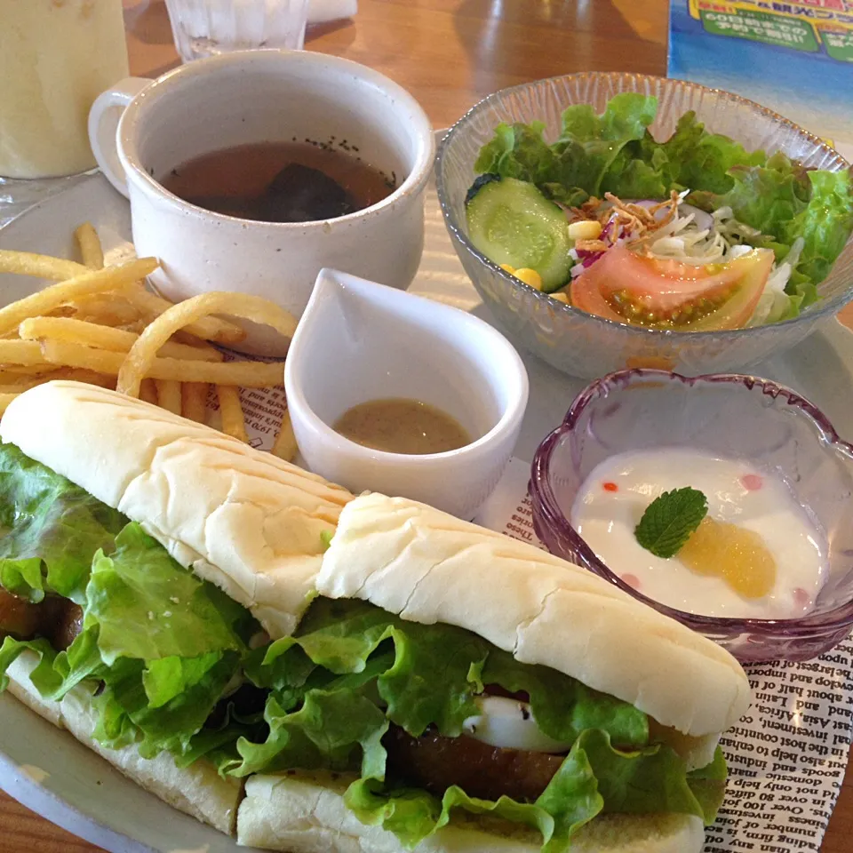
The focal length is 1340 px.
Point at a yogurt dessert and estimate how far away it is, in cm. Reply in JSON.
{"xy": [715, 547], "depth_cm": 38.8}
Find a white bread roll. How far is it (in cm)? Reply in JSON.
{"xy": [530, 611], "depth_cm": 32.2}
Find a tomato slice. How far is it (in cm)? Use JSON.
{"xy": [672, 290], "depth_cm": 43.7}
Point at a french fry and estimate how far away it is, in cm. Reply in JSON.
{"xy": [164, 365], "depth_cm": 39.8}
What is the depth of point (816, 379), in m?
0.451
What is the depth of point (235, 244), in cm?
39.7
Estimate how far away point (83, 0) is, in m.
0.463
